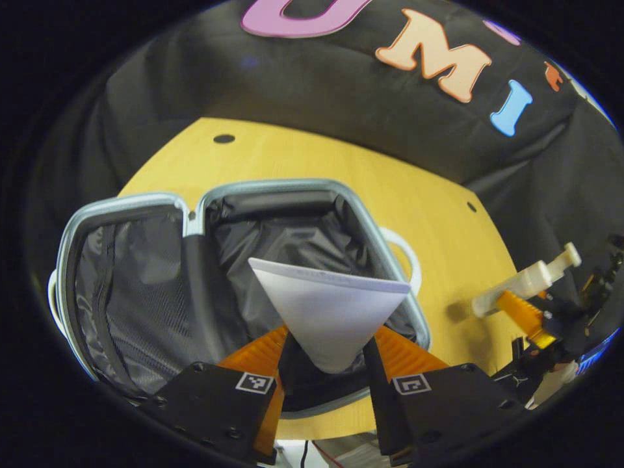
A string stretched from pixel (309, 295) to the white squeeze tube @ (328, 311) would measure 1.3cm.
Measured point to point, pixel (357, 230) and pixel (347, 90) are 44.1cm apart.
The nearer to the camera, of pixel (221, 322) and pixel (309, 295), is pixel (309, 295).
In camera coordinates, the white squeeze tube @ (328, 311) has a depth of 8.6cm.
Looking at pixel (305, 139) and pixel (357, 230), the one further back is pixel (305, 139).
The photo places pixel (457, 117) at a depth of 42.3cm.
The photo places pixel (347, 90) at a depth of 42.0cm.
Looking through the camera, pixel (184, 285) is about 17.2cm away.
